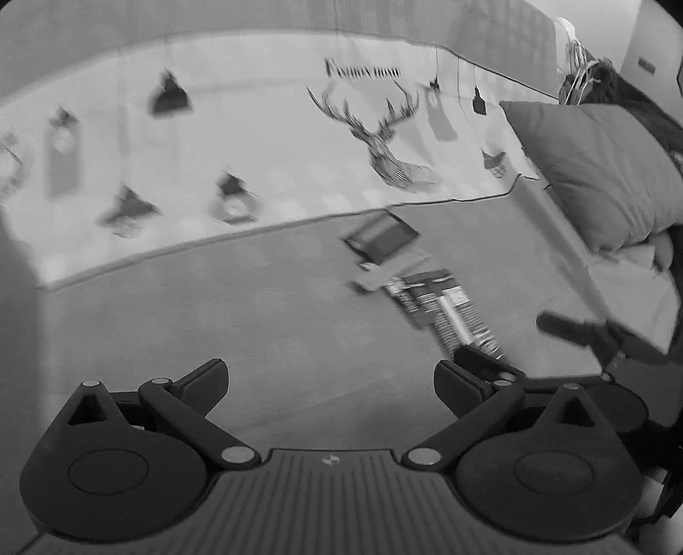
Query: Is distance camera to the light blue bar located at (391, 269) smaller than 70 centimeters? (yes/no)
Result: yes
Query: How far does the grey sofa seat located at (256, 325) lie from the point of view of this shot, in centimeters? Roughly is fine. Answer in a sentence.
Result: The grey sofa seat located at (256, 325) sits 28 centimeters from the camera.
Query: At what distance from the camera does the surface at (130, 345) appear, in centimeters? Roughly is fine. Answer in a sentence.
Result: Seen from the camera, the surface at (130, 345) lies at a depth of 24 centimeters.
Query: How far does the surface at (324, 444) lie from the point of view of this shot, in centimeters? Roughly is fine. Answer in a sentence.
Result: Looking through the camera, the surface at (324, 444) is about 22 centimeters away.
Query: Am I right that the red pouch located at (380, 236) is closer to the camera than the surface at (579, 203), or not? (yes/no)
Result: yes
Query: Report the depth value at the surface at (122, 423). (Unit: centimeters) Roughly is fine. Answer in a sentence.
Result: The camera sees the surface at (122, 423) at a depth of 7 centimeters.
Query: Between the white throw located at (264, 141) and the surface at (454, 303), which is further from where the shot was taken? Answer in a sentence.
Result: Depth comparison of the surface at (454, 303) and the white throw located at (264, 141): the farther is the white throw located at (264, 141).
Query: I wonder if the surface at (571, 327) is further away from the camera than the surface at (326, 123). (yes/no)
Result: no
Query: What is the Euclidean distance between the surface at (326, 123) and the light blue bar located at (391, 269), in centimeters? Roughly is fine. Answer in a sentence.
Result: Going straight from the surface at (326, 123) to the light blue bar located at (391, 269) covers 25 centimeters.
